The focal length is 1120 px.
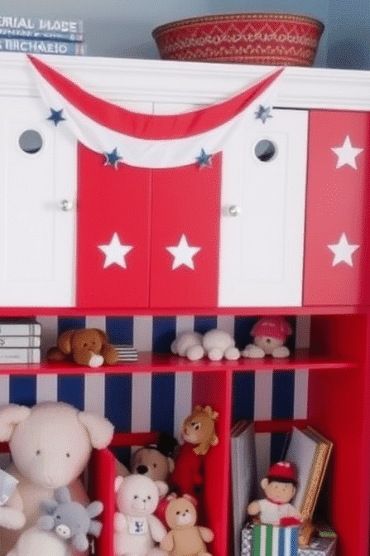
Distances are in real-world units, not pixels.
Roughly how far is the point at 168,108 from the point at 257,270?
17.1 inches

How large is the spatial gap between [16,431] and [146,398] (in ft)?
1.38

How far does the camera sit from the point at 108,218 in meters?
2.55

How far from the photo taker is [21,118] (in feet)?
8.16

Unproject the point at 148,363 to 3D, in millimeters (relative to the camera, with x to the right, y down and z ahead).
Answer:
(-89, 207, 2703)

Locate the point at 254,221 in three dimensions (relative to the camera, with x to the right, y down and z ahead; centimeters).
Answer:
(16, -13, 265)

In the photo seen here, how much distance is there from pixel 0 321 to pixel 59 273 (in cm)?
20

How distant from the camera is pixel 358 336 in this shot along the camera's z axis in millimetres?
2788

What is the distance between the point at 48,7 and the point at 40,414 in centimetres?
107

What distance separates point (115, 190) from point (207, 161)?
22 cm

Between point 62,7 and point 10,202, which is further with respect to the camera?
point 62,7

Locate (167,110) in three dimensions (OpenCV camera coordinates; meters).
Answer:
(-0.04, -0.38, 2.58)

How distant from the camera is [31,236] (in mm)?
2507

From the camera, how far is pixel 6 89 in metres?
2.47

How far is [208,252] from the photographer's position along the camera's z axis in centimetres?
262

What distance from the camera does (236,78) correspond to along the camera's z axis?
2591mm

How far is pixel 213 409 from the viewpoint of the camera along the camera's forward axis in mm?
2807

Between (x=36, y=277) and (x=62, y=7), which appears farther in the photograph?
(x=62, y=7)

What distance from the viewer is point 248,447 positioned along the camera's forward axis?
2.91 meters

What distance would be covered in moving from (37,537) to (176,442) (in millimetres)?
509
